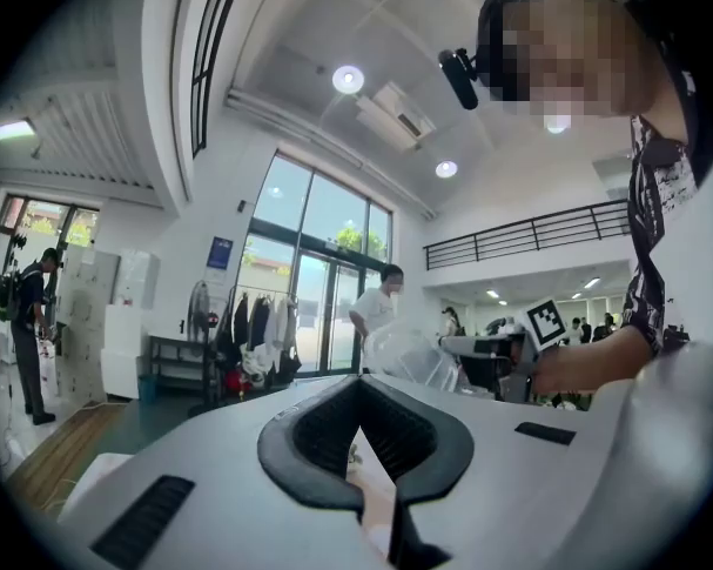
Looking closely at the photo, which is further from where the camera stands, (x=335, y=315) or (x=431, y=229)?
(x=431, y=229)

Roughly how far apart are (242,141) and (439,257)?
5808 millimetres

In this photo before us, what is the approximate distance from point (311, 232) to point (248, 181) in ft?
5.14

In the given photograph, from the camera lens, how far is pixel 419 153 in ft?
14.43

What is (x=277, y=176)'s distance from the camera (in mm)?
3219

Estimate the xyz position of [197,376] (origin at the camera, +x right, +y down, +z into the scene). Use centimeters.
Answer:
(-219.6, 126.7, 179.3)

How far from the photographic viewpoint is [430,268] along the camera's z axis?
543.1cm

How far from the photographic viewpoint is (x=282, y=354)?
2.72 meters

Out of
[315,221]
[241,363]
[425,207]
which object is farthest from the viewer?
[425,207]

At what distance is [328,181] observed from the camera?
4037 millimetres

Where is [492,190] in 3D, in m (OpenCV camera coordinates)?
(3.856, -2.676, 3.984)

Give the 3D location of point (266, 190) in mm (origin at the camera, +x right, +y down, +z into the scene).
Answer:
(-1772, -1860, 3040)

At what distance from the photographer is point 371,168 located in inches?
157.17

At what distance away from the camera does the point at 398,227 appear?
4983mm

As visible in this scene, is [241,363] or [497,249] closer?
[241,363]

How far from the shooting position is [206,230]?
2.15 metres

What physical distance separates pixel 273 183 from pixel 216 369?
3.44 meters

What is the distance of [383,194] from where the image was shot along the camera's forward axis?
4690 millimetres

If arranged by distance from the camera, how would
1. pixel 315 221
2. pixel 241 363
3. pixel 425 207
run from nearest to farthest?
pixel 241 363 → pixel 315 221 → pixel 425 207

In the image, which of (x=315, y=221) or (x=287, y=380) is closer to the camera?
(x=287, y=380)

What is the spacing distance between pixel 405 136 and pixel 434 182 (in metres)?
2.61

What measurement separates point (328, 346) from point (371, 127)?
4889 mm

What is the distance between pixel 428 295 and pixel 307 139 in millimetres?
5427
